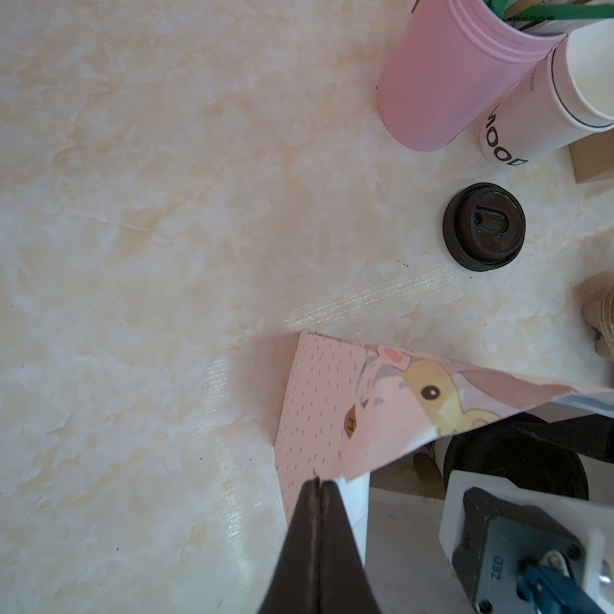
Q: Cutting a strip off one side of this photo to lose the white cup but keep the black lid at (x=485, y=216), which side should I cut, right or left?
A: right
Q: If the black lid were pushed a little toward the left edge of the frame, would it get farther from the centre?
A: no
Q: To shove the white cup toward the middle of the image, which side of it do you press on, right or left?
A: right
